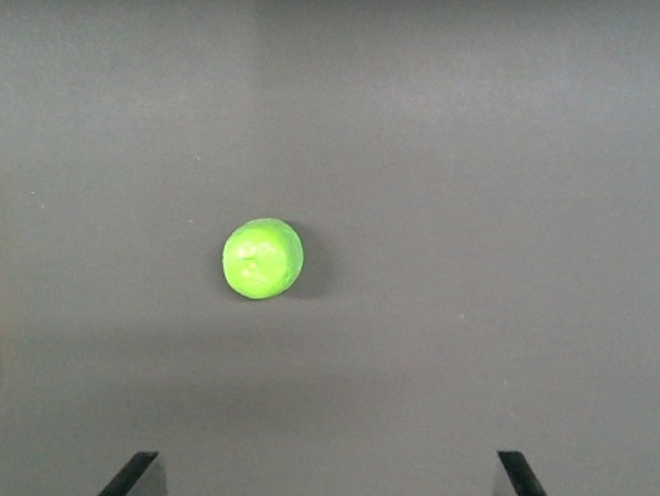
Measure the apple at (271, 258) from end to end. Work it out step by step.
Physical size ≈ 7.9 cm
Endpoints: (222, 258), (304, 258)
Apparent size = 304 − 222 = 82 px
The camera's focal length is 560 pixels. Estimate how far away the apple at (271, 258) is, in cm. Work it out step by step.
Depth = focal length × physical size ÷ apparent size = 560 × 7.9 ÷ 82 = 54.0 cm
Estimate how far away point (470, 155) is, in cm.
54.5
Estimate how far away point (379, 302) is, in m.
0.57
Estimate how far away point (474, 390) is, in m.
0.59
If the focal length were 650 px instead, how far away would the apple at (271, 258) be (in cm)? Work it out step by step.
Depth = focal length × physical size ÷ apparent size = 650 × 7.9 ÷ 82 = 62.6 cm
